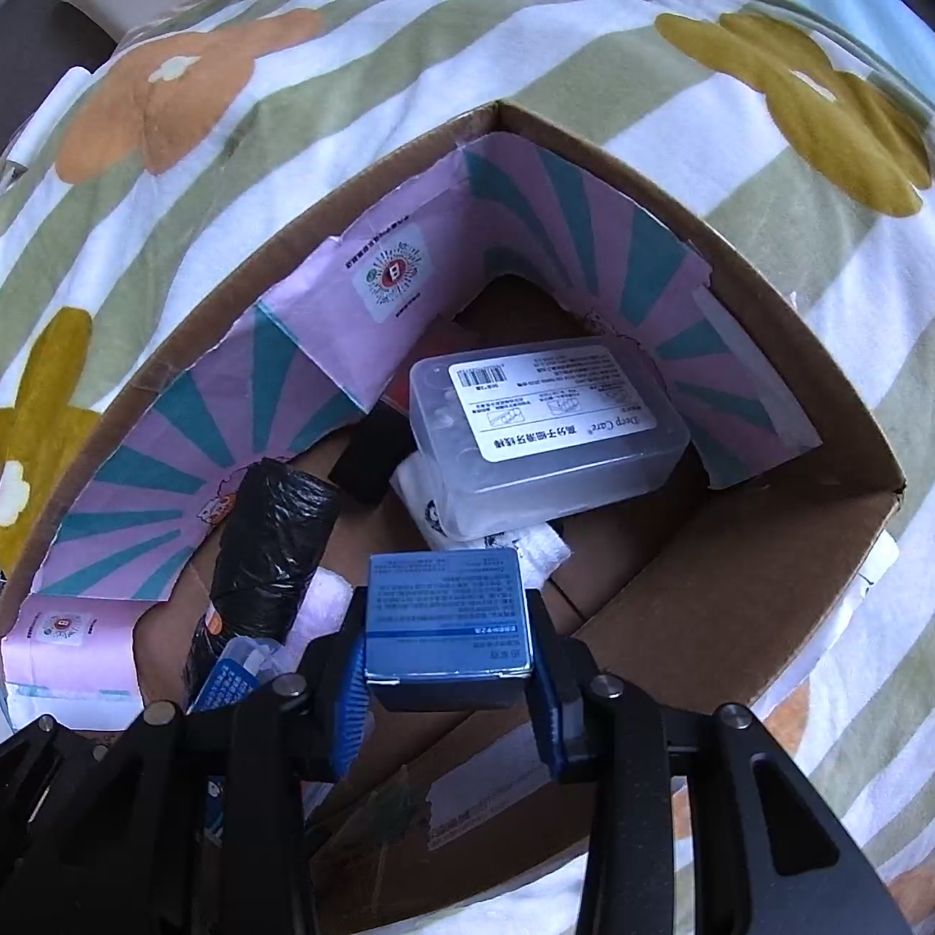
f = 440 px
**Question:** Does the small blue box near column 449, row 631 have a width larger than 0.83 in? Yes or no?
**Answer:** Yes

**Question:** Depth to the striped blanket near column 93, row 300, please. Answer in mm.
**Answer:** That's 236 mm.

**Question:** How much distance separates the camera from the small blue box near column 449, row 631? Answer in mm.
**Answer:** Around 93 mm.

